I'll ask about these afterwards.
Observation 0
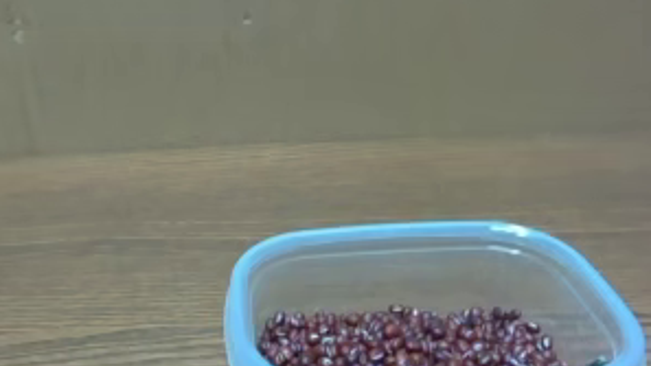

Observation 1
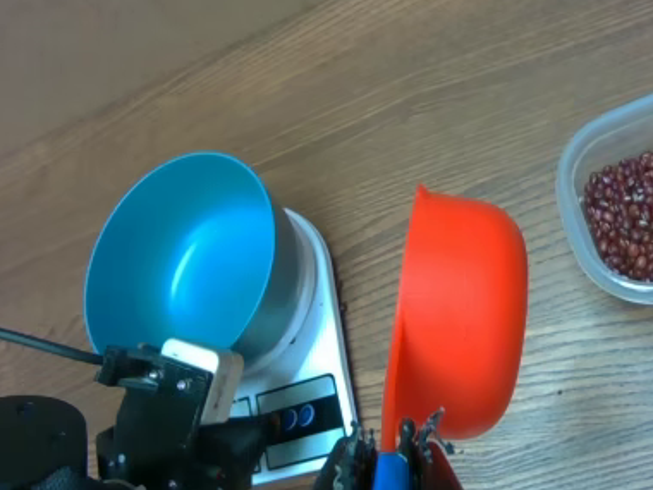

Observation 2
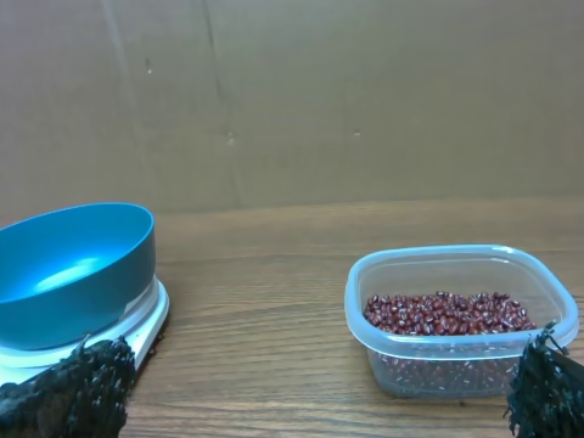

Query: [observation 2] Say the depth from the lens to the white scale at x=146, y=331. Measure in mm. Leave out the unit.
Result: 366
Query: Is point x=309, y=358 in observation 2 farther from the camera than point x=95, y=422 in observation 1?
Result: No.
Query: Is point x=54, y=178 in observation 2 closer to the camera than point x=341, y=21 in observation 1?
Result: No.
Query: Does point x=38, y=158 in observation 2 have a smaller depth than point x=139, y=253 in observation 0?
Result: No.
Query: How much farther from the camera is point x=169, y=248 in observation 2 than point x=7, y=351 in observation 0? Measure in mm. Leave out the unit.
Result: 180
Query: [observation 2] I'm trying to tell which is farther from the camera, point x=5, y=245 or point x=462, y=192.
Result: point x=462, y=192
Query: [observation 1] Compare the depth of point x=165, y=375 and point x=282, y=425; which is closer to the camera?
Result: point x=165, y=375
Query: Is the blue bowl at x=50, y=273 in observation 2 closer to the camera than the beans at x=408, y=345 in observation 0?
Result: No.
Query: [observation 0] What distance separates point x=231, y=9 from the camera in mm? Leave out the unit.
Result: 575
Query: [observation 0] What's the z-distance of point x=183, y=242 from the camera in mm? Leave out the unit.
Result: 482
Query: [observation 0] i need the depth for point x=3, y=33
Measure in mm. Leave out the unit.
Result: 555
